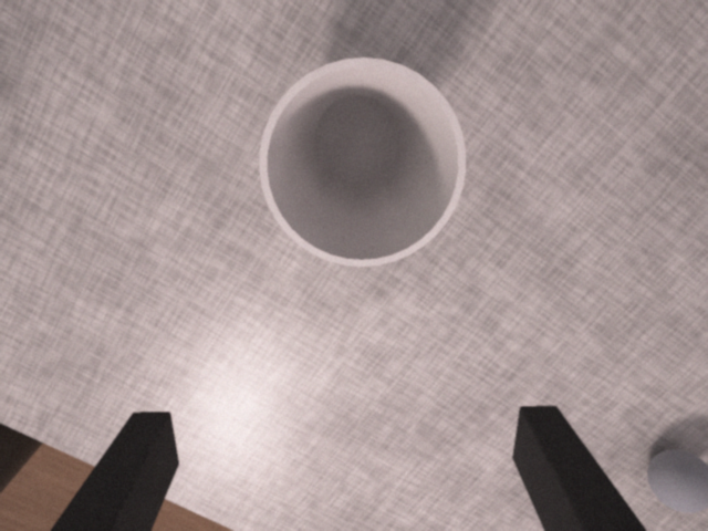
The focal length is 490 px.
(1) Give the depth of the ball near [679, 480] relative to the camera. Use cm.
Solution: 34.5
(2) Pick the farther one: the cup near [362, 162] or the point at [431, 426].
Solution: point at [431, 426]
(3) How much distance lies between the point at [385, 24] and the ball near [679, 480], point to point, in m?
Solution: 0.363
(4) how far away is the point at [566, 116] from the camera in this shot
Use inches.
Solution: 11.5
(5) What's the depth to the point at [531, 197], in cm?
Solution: 30.8
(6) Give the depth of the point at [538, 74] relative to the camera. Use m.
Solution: 0.283
